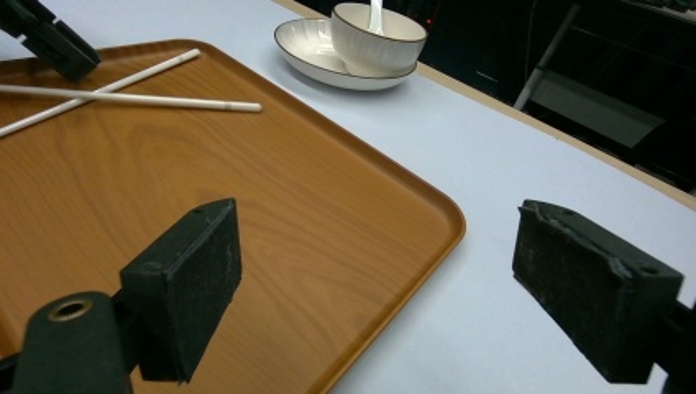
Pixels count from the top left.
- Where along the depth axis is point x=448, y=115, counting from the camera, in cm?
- Somewhere near 42.0 cm.
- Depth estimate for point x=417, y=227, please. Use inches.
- It's 10.5 in away.
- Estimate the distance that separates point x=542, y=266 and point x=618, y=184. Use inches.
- Approximately 15.2 in.
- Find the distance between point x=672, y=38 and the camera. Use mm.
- Roughly 1289 mm from the viewpoint.
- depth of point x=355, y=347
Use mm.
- Roughly 188 mm.
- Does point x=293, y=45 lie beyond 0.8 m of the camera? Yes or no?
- No
